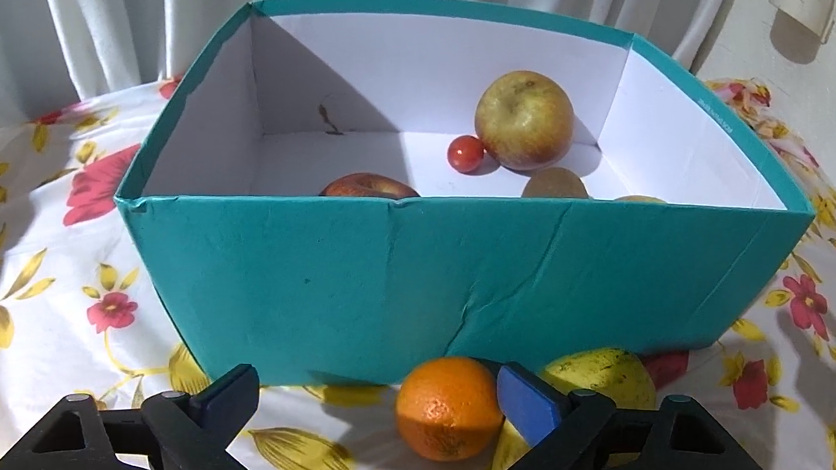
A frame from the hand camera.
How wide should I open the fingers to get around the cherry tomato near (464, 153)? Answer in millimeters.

24

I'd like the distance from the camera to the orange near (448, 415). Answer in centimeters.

14.9

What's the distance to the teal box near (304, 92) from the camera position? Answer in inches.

11.6

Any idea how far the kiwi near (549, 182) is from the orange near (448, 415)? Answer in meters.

0.154

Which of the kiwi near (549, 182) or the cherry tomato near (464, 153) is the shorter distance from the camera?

kiwi

